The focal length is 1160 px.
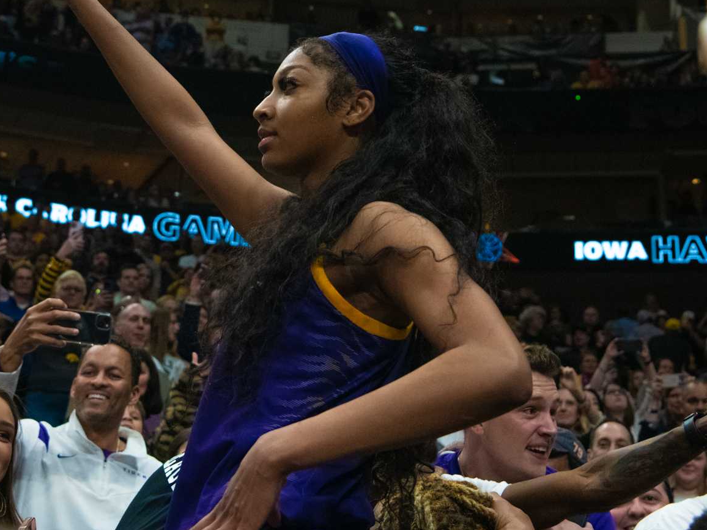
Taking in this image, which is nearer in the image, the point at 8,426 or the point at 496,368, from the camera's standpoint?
the point at 496,368

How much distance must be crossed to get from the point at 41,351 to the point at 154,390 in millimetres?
546

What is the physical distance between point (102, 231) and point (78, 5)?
597 inches

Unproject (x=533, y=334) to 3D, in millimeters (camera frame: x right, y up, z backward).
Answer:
(1681, -649, -11059)

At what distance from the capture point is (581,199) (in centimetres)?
2469

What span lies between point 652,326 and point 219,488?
14.0m

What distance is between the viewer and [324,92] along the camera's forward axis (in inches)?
77.7

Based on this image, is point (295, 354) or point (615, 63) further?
point (615, 63)

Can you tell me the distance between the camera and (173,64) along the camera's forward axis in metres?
20.4

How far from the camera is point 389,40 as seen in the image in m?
2.17

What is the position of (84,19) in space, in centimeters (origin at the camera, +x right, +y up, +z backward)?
(-51, 46, -214)

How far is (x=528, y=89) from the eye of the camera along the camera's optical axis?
2075 cm

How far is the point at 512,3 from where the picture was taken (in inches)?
1004

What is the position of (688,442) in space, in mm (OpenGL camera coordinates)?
(704, -371, -2509)

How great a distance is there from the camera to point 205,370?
2133 millimetres

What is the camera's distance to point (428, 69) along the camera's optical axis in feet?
7.27

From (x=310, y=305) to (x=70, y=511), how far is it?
7.54ft

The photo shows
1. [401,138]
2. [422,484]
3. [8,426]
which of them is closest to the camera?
[401,138]

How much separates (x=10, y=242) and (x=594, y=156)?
16189 millimetres

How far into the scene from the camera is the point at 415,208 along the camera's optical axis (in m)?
1.79

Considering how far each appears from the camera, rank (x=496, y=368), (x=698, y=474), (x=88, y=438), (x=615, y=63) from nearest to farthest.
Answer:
(x=496, y=368), (x=88, y=438), (x=698, y=474), (x=615, y=63)

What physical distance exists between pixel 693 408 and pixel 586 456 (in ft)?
6.73

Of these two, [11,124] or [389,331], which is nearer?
[389,331]
